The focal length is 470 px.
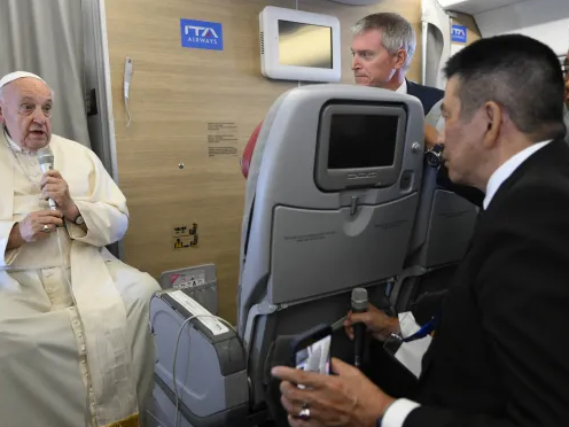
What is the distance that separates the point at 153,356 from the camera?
96.4 inches

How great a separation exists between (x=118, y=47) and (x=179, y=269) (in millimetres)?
1463

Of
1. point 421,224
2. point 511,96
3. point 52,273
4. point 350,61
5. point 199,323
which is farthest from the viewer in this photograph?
point 350,61

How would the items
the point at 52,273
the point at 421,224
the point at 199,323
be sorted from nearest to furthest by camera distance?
the point at 199,323, the point at 421,224, the point at 52,273

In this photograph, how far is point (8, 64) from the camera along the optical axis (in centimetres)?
268

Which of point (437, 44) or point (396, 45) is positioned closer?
point (396, 45)

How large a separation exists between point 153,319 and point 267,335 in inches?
23.4

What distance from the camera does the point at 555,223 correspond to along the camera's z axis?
31.2 inches

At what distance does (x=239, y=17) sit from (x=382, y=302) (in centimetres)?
238

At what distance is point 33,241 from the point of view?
2.35m

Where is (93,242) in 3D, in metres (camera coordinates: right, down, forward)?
(-1.00, 0.15, 2.50)

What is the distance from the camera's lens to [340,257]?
1586 mm

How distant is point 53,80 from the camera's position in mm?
2804

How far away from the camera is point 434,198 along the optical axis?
1863 mm

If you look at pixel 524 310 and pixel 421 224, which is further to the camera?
pixel 421 224

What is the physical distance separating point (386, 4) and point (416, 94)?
206cm

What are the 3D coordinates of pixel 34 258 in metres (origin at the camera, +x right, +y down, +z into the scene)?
(-1.24, 0.23, 2.38)

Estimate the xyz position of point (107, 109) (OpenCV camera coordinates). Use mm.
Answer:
(-1087, -638, 2902)

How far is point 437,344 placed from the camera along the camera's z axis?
1.02m

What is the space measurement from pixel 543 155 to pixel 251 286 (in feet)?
2.92

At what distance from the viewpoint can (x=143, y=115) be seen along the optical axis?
2992 mm

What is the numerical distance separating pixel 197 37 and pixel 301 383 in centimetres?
267

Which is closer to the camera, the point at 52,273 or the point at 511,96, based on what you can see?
the point at 511,96
